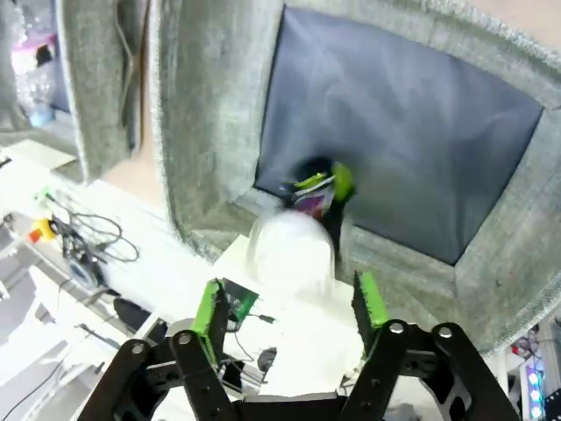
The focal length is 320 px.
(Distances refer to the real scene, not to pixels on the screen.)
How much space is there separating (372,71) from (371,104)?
0.025 m

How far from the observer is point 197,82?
20.5cm

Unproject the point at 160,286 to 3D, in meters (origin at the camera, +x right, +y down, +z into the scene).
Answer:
(-0.298, 0.171, 0.741)

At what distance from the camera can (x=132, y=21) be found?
9.02 inches

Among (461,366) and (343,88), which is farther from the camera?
(343,88)

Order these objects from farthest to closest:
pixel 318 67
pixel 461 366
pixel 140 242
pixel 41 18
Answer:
pixel 140 242 > pixel 41 18 > pixel 318 67 > pixel 461 366

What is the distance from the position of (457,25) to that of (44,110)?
1.613 ft

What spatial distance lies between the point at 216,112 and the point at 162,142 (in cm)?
6.3

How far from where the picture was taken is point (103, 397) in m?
0.072

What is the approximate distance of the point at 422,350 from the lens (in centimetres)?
9.6

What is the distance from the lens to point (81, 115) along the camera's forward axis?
8.67 inches

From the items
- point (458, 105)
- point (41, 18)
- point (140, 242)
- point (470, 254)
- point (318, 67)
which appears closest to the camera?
point (458, 105)

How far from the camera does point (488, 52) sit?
0.151 metres

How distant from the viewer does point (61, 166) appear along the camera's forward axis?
0.982 feet

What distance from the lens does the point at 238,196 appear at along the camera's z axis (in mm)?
302

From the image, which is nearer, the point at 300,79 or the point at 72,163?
the point at 300,79

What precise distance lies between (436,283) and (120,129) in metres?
0.338

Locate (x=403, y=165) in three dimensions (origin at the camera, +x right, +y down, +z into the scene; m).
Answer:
(0.095, -0.041, 0.235)

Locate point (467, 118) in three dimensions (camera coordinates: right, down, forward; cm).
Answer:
(13.3, -7.0, 19.4)

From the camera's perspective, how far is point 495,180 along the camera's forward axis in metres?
0.207

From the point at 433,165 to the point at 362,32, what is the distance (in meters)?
0.112

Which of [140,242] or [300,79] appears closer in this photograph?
[300,79]

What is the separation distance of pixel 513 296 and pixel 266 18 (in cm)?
27.4
